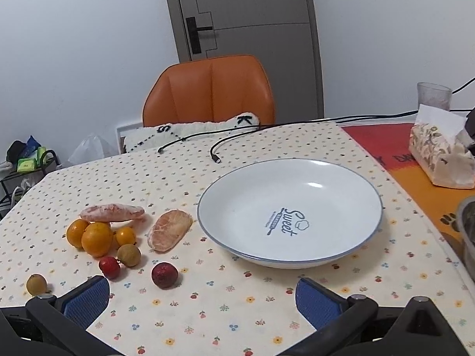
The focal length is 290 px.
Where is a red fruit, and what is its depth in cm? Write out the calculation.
Location: (109, 265)
Endpoints: (103, 257), (116, 277)
Apparent span = sqrt((116 - 103)^2 + (277 - 257)^2) = 24 px
Physical span ≈ 2.6 cm
Distance = focal length * physical span / apparent span = 290 * 2.6 / 24 = 31.4 cm
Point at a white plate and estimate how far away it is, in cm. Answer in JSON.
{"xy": [278, 212], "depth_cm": 34.6}
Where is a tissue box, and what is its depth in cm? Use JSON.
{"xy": [449, 165], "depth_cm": 30.9}
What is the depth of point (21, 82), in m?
1.604
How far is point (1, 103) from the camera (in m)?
1.665
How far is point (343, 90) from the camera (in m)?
1.378
